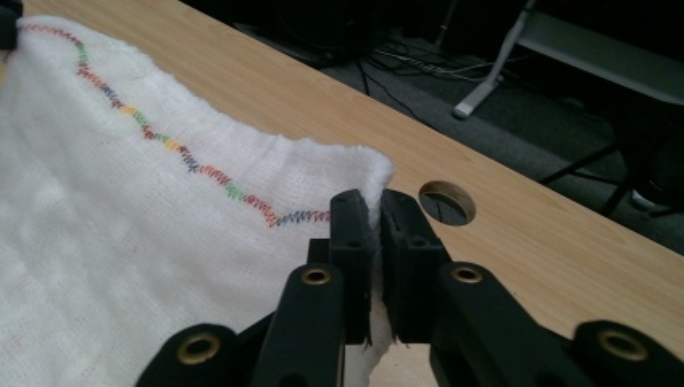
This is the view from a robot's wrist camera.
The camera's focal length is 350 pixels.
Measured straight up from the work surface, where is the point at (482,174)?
~0.000m
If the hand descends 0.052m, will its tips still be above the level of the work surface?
yes
